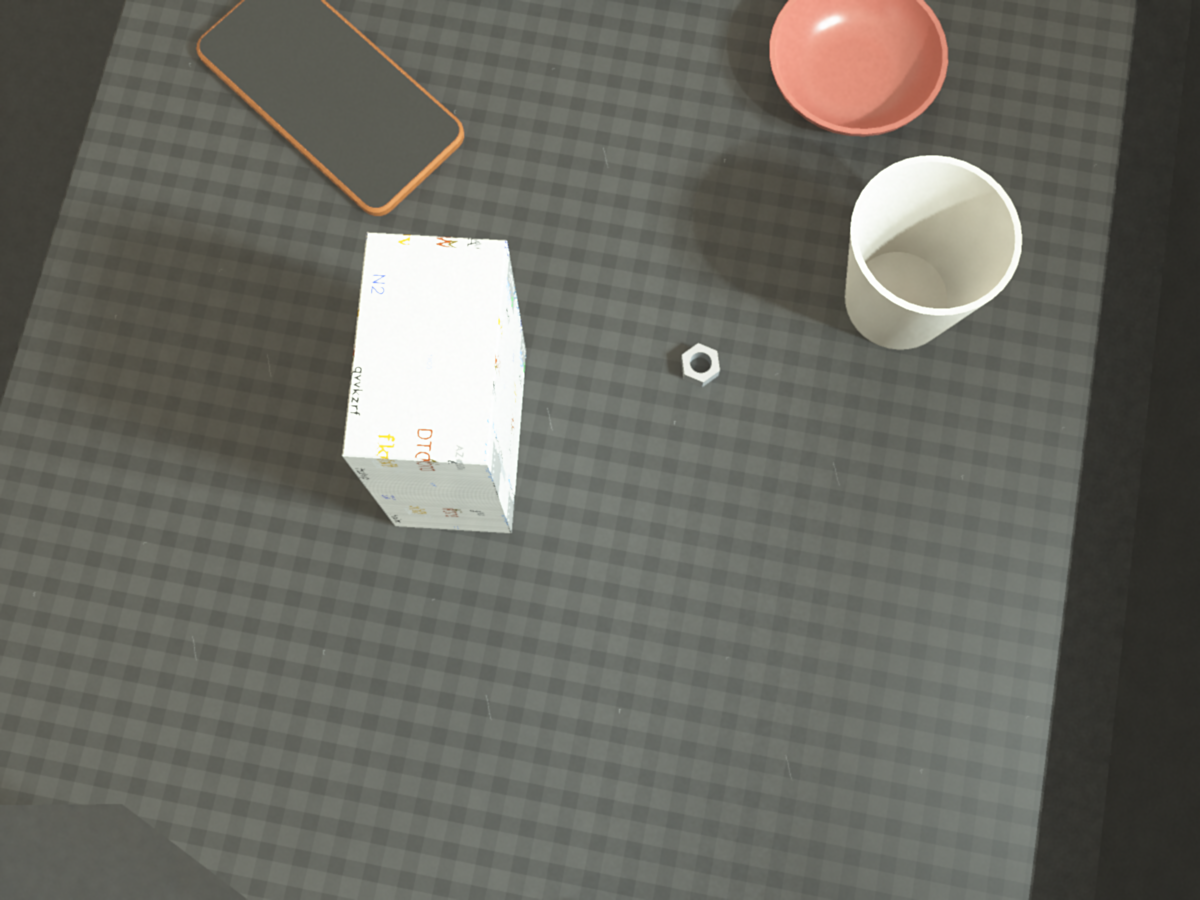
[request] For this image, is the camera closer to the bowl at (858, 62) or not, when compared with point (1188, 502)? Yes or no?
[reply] yes
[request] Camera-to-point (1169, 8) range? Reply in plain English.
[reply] Relative to the camera, point (1169, 8) sits at a depth of 1.523 metres.
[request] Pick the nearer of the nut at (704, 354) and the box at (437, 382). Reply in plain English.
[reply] Of the box at (437, 382) and the nut at (704, 354), the one nearer the lens is the box.
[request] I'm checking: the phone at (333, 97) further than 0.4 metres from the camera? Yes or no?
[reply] yes
